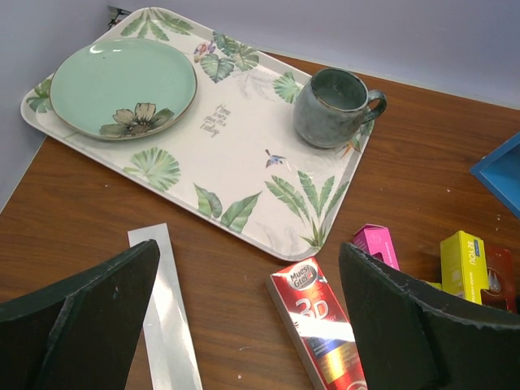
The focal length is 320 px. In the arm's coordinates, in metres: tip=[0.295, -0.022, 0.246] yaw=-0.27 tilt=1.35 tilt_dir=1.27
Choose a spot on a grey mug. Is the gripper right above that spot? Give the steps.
Grey mug: at (338, 91)
Spot straight below the gripper: (228, 321)
Gap right in the picture ~ 0.134 m
Gap up in the picture ~ 0.290 m
Picture right, in the arm's axes = (cos(yaw), sin(yaw)) = (cos(-0.27), sin(-0.27)) = (0.964, -0.267)
Picture up, in the arm's axes = (-sin(yaw), cos(yaw)) = (0.267, 0.964)
Move = gap right * picture right + gap up * picture up = 0.134 * (0.964, -0.267) + 0.290 * (0.267, 0.964) = (0.207, 0.244) m
Target = tip + move = (0.295, -0.022) + (0.207, 0.244) = (0.502, 0.222) m
Distance to move = sqrt(0.207**2 + 0.244**2) = 0.320 m
Lined up (within 0.02 m)? 0.320 >= 0.02, so no
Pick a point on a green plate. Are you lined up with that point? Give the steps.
Green plate: at (119, 88)
Spot straight below the gripper: (228, 321)
Gap right in the picture ~ -0.174 m
Gap up in the picture ~ 0.310 m
Picture right, in the arm's axes = (cos(yaw), sin(yaw)) = (cos(-0.27), sin(-0.27)) = (0.964, -0.267)
Picture up, in the arm's axes = (-sin(yaw), cos(yaw)) = (0.267, 0.964)
Move = gap right * picture right + gap up * picture up = -0.174 * (0.964, -0.267) + 0.310 * (0.267, 0.964) = (-0.085, 0.345) m
Target = tip + move = (0.295, -0.022) + (-0.085, 0.345) = (0.210, 0.323) m
Distance to move = sqrt((-0.085)**2 + 0.345**2) = 0.355 m
Lined up (within 0.02 m)? 0.355 >= 0.02, so no
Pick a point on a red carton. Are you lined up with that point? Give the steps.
Red carton: at (317, 322)
Spot straight below the gripper: (228, 321)
Gap right in the picture ~ 0.091 m
Gap up in the picture ~ -0.005 m
Picture right, in the arm's axes = (cos(yaw), sin(yaw)) = (cos(-0.27), sin(-0.27)) = (0.964, -0.267)
Picture up, in the arm's axes = (-sin(yaw), cos(yaw)) = (0.267, 0.964)
Move = gap right * picture right + gap up * picture up = 0.091 * (0.964, -0.267) + (-0.005) * (0.267, 0.964) = (0.086, -0.029) m
Target = tip + move = (0.295, -0.022) + (0.086, -0.029) = (0.381, -0.051) m
Distance to move = sqrt(0.086**2 + (-0.029)**2) = 0.091 m
Lined up (within 0.02 m)? 0.091 >= 0.02, so no
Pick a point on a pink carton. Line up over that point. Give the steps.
Pink carton: at (372, 239)
Spot straight below the gripper: (228, 321)
Gap right in the picture ~ 0.168 m
Gap up in the picture ~ 0.091 m
Picture right, in the arm's axes = (cos(yaw), sin(yaw)) = (cos(-0.27), sin(-0.27)) = (0.964, -0.267)
Picture up, in the arm's axes = (-sin(yaw), cos(yaw)) = (0.267, 0.964)
Move = gap right * picture right + gap up * picture up = 0.168 * (0.964, -0.267) + 0.091 * (0.267, 0.964) = (0.186, 0.043) m
Target = tip + move = (0.295, -0.022) + (0.186, 0.043) = (0.481, 0.021) m
Distance to move = sqrt(0.186**2 + 0.043**2) = 0.191 m
Lined up to begin with (within 0.02 m)? 0.191 >= 0.02, so no
